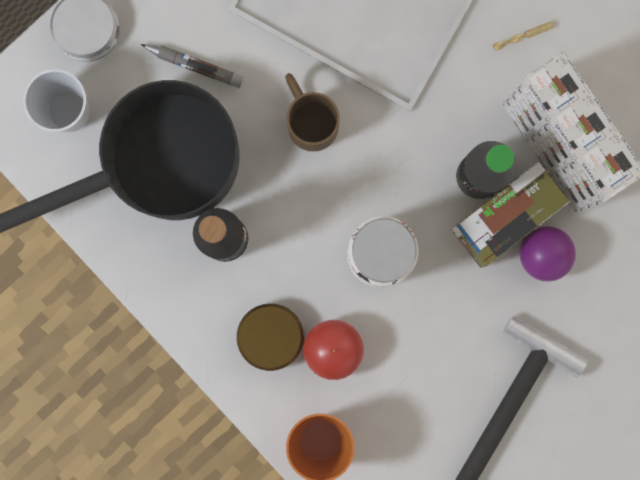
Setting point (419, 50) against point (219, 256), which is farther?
point (419, 50)

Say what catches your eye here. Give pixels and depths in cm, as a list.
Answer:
- can (84, 28): 190.3 cm
- hammer (519, 389): 189.2 cm

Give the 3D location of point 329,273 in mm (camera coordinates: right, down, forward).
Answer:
(12, 43, 1924)

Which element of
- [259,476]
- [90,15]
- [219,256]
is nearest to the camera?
[219,256]

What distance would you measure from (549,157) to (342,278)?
0.997 ft

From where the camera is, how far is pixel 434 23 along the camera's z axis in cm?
193.5

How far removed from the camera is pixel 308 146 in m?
1.873

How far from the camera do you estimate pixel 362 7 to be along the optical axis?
6.352 ft

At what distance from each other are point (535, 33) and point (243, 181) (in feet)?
1.381

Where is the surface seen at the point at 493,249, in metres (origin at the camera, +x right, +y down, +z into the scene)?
(0.214, 0.012, 1.853)

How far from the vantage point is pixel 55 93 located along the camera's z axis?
191.6 centimetres

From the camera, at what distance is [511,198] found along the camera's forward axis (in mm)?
1856

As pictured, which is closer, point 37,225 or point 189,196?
point 189,196

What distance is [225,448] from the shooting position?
2.744 meters

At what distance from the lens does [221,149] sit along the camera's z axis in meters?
1.927

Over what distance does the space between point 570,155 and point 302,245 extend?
377mm

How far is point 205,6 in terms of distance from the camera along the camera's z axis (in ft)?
6.363

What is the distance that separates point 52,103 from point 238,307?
1.165 feet
